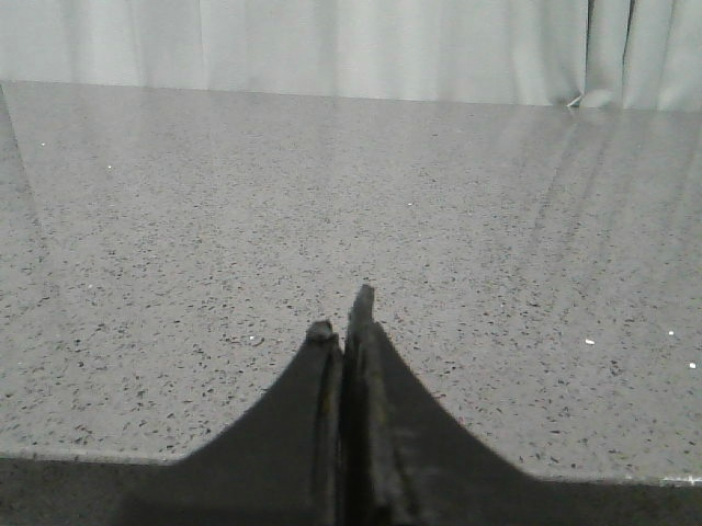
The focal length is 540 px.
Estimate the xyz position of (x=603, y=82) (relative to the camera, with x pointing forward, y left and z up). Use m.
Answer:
(0.749, -0.348, 0.216)

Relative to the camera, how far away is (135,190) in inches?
16.20

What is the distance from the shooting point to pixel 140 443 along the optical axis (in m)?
0.193

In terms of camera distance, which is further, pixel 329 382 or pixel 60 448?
pixel 60 448

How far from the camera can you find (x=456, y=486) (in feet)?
0.207

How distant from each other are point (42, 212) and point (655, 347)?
379mm

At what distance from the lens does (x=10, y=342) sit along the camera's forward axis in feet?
0.793

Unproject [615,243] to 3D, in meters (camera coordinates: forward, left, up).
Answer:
(0.359, -0.175, -0.003)

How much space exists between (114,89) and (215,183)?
41.2cm

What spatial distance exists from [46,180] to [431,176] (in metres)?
0.311

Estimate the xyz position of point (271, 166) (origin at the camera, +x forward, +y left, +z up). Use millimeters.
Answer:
(478, 72, 65)

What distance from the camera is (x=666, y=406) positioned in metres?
0.222

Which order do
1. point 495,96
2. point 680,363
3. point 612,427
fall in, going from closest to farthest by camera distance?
point 612,427 → point 680,363 → point 495,96

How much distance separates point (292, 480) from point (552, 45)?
0.782 metres

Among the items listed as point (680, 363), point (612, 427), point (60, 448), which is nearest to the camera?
point (60, 448)

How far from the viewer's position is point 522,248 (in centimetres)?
34.9

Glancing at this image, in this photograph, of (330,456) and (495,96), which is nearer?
(330,456)

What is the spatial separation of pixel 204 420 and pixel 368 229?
19.0cm

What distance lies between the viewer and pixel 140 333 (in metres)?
0.251

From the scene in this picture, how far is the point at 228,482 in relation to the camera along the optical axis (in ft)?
0.198

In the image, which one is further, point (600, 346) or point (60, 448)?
point (600, 346)

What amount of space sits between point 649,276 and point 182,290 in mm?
268

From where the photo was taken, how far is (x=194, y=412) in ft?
0.680
